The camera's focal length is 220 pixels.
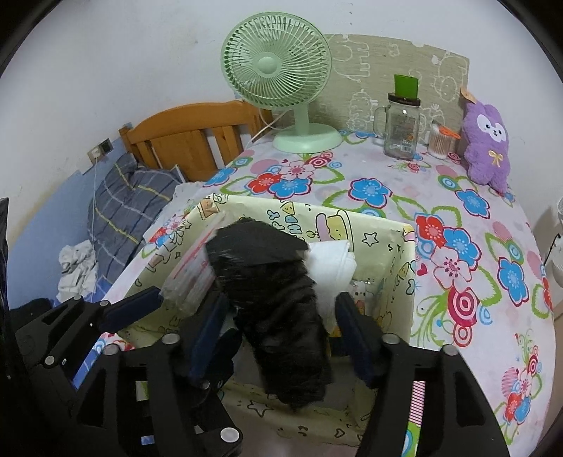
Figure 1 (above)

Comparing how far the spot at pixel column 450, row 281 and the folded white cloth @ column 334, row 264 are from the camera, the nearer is the folded white cloth @ column 334, row 264.
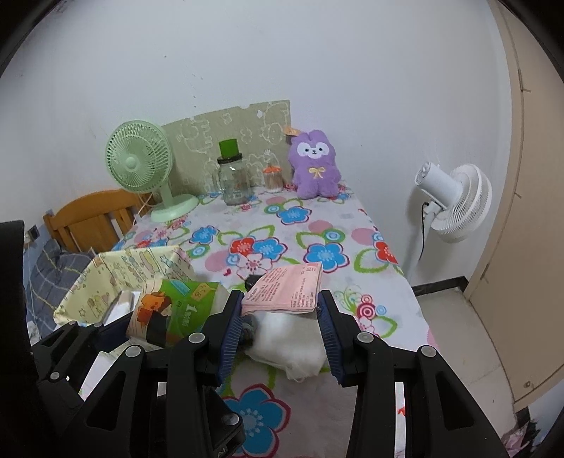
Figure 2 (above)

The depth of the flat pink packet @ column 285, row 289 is 12.0 cm.
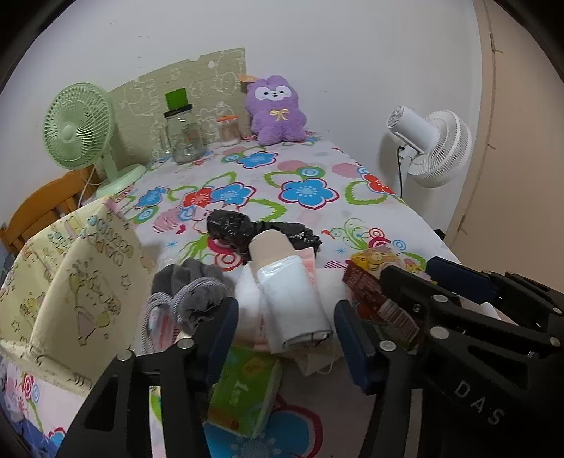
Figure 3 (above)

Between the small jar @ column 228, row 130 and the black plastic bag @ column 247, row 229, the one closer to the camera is the black plastic bag.
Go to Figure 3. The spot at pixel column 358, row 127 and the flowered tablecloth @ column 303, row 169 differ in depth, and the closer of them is the flowered tablecloth @ column 303, row 169.
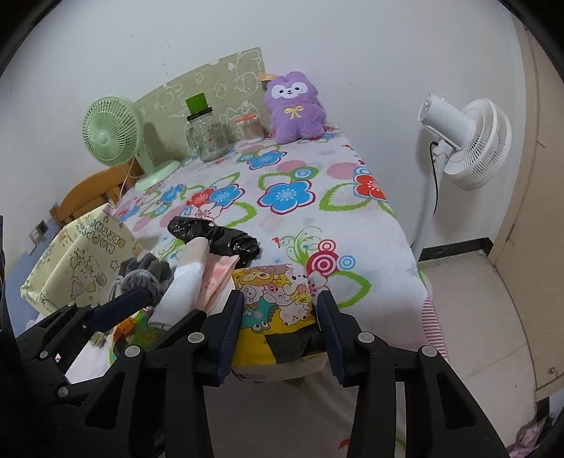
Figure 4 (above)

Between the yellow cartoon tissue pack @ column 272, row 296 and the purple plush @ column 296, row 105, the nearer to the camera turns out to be the yellow cartoon tissue pack.
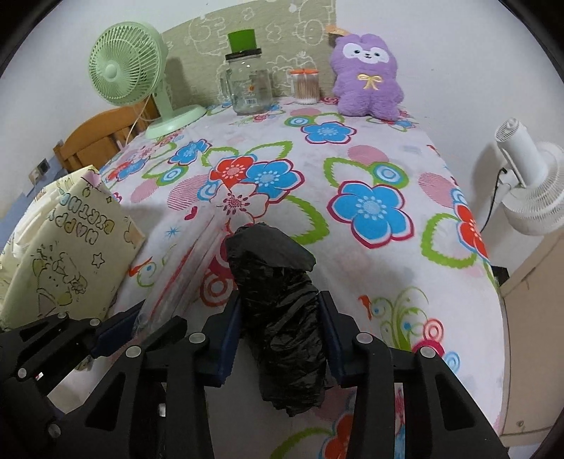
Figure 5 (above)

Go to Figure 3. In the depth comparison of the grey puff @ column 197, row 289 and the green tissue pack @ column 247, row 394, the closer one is the green tissue pack.
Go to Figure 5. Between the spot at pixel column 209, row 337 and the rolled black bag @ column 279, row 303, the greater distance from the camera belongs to the rolled black bag @ column 279, row 303.
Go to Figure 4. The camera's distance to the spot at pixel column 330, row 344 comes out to 8.5 cm.
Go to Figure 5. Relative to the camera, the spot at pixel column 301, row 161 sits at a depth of 24.4 cm.
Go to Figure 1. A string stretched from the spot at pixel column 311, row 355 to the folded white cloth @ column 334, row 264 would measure 5.6 cm.
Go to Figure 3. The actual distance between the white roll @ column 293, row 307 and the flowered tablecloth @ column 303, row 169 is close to 29.0 cm.
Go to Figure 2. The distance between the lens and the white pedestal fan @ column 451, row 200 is 52.8 cm.
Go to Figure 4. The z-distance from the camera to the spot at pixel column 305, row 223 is 24.1 cm.
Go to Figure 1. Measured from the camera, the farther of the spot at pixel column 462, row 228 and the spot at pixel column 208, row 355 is the spot at pixel column 462, row 228.
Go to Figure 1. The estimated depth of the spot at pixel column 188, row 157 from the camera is 84.7 cm.
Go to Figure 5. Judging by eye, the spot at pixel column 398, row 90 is 28.8 cm from the camera.
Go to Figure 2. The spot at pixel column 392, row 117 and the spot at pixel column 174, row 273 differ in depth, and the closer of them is the spot at pixel column 174, row 273.
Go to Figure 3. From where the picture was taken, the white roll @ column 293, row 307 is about 12.0 cm away.
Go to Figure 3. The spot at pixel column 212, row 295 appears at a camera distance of 12.5 cm.
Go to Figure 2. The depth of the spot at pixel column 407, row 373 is 6.3 cm.
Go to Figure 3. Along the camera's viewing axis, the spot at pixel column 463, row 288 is 10.3 cm out.
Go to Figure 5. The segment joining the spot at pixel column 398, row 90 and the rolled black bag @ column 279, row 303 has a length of 42.7 cm.
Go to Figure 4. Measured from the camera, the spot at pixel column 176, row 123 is 58.9 cm away.
